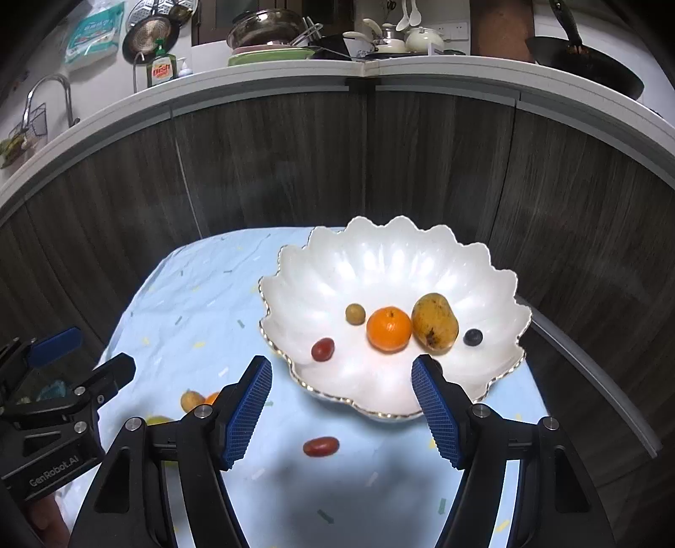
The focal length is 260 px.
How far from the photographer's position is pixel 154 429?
62 millimetres

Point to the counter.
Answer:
(295, 68)

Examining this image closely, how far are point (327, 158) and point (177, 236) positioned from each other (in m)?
0.393

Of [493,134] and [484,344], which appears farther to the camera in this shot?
[493,134]

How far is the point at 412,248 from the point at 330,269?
0.119 metres

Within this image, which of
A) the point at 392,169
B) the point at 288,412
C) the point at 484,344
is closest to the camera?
the point at 288,412

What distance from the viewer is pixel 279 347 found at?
0.210m

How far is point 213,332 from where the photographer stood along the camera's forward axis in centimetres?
29.4

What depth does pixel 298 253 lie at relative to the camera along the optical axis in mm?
316

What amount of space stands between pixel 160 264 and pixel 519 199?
63.4 centimetres

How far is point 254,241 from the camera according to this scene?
1.476 feet

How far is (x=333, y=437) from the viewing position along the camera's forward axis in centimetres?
19.7

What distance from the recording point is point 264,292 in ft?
0.820

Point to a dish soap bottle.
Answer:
[163, 68]

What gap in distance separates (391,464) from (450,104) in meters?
0.524

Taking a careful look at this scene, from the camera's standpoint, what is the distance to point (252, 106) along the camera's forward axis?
0.407 metres

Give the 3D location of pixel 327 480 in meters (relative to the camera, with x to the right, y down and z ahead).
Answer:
(-0.012, 0.157, 0.173)

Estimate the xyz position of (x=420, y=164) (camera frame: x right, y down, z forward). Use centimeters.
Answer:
(16.4, -26.1, 47.6)

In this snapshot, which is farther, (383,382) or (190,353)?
(190,353)
